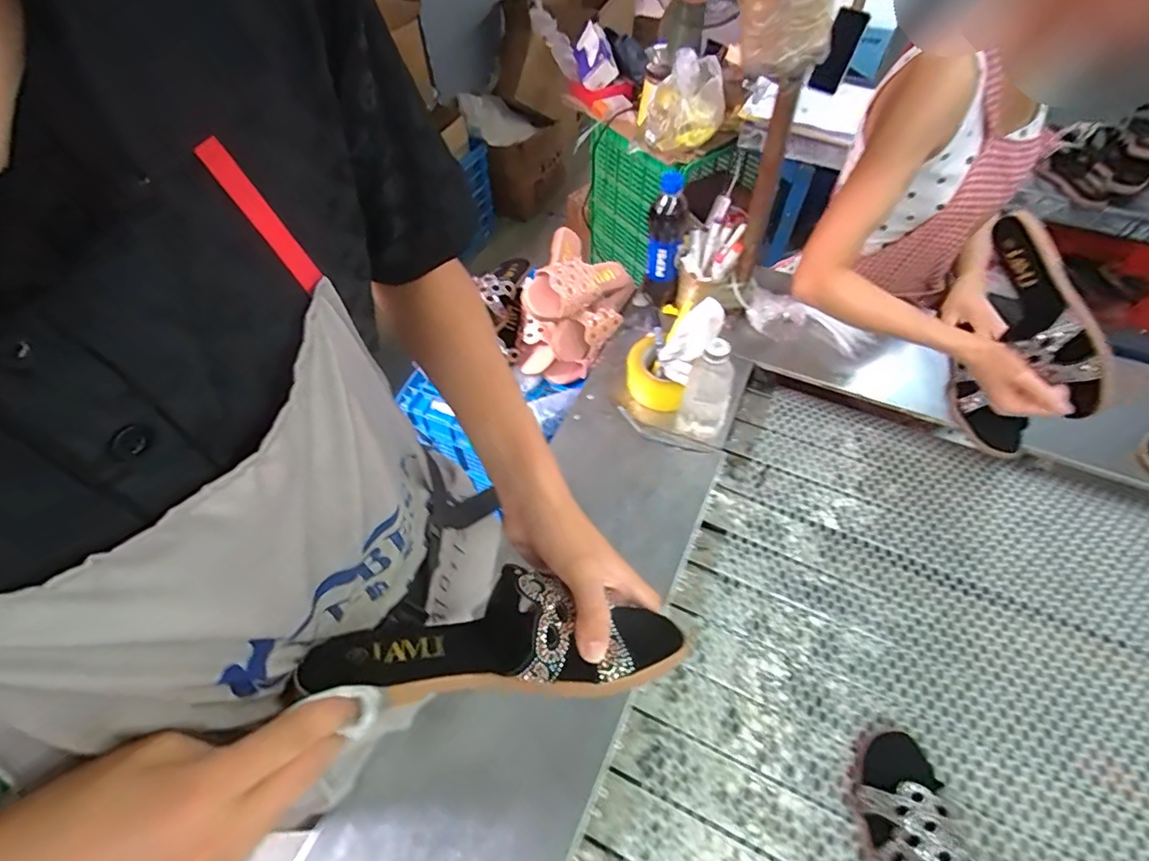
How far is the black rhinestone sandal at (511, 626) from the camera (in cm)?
36.1
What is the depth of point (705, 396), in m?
0.700
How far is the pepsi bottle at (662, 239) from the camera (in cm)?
88.0
